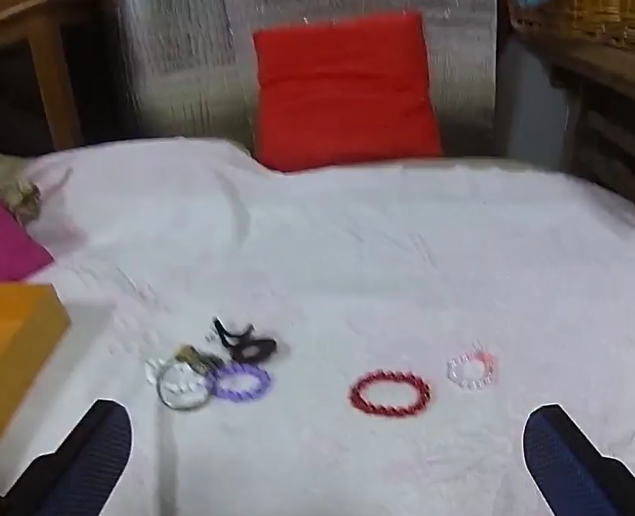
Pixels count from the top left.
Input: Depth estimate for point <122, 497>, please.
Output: ~0.341m
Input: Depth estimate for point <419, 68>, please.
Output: ~1.022m
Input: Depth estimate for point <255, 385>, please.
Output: ~0.443m
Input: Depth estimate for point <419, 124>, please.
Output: ~1.000m
